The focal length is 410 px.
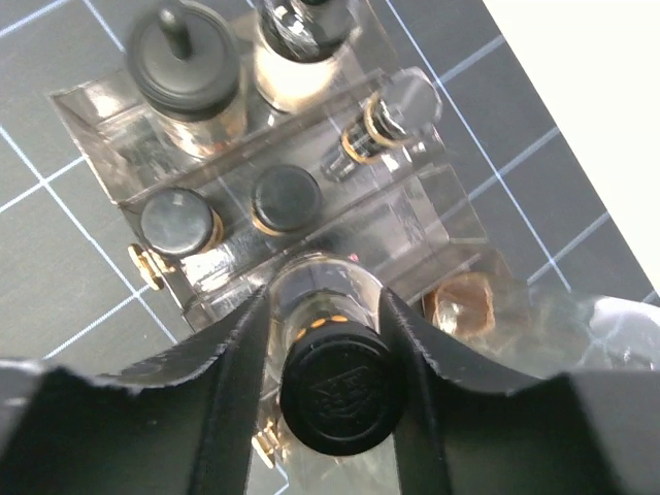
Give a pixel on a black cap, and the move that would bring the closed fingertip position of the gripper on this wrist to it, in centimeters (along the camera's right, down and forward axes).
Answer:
(338, 390), offset (0.5, 1.7, -5.2)

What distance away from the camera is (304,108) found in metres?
0.32

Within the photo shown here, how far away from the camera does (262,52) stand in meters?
0.27

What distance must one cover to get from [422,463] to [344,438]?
22 millimetres

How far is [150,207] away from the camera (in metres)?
0.22

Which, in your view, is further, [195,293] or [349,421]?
[195,293]

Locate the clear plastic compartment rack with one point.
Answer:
[438,201]

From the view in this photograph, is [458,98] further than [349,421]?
Yes

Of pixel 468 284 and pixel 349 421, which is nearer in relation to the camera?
pixel 349 421

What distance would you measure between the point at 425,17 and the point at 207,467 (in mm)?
402

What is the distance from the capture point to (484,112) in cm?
38.2

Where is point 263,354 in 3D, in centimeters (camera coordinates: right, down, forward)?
(-2.2, 3.5, 13.0)

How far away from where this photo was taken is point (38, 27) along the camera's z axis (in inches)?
11.88

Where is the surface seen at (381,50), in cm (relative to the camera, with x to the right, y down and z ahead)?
(4.4, -17.5, 35.7)

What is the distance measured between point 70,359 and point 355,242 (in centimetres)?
24.6

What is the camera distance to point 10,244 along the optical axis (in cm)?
30.1

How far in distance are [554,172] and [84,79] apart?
427mm

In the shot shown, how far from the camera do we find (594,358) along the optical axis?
0.20 meters

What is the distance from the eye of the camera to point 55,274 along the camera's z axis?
0.31 meters
